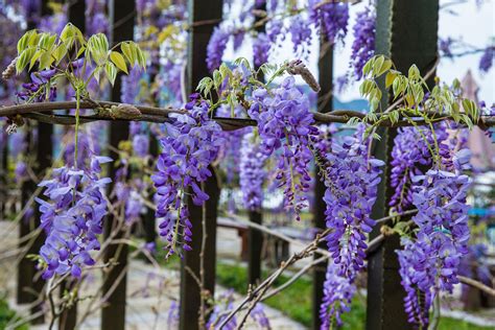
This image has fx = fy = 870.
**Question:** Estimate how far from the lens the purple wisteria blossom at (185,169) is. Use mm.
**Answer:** The depth is 1148 millimeters.

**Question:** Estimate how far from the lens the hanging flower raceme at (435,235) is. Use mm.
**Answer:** The depth is 1198 millimeters.

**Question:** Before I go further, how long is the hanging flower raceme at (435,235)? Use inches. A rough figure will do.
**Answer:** It's about 9 inches long.

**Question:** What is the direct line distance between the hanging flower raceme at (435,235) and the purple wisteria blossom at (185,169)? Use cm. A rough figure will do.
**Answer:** It's about 36 centimeters.

